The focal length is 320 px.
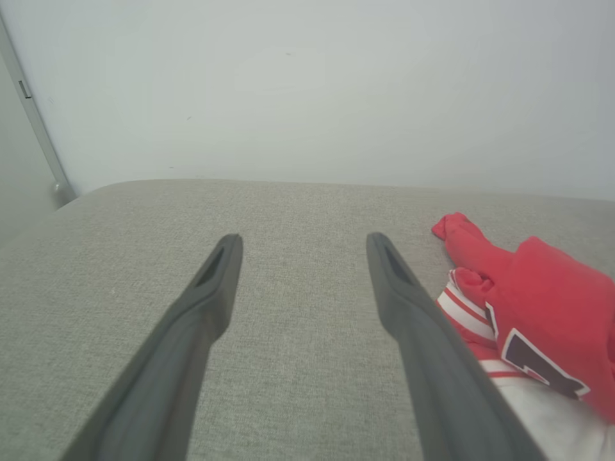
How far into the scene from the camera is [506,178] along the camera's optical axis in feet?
2.070

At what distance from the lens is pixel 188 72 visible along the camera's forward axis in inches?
23.47

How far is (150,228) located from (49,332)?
14.5cm

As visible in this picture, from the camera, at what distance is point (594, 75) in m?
0.508

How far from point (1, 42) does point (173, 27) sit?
0.345m

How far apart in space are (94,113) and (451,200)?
72.6 centimetres

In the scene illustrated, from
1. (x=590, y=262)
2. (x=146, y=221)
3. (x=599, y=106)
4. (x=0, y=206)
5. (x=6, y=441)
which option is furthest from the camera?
(x=0, y=206)

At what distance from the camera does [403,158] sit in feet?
2.084

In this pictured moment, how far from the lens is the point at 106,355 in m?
0.224

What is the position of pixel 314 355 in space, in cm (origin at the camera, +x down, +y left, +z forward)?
(8.7, -0.5, 22.0)

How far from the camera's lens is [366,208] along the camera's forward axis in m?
0.392

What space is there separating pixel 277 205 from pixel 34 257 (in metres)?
0.266

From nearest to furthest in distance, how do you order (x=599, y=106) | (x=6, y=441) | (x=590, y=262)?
(x=6, y=441)
(x=590, y=262)
(x=599, y=106)

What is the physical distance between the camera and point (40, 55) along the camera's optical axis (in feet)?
1.983

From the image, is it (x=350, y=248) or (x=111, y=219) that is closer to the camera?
(x=350, y=248)

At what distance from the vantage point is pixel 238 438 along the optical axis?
18.1cm

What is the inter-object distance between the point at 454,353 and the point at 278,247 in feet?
0.871

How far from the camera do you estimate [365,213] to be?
37.9 centimetres

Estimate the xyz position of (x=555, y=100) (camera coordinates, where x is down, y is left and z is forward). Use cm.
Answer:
(-23.8, -45.5, 54.0)

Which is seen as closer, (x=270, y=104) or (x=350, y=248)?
(x=350, y=248)

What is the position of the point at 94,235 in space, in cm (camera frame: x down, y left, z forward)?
(0.5, 24.0, 35.5)

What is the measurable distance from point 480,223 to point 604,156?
46.9cm
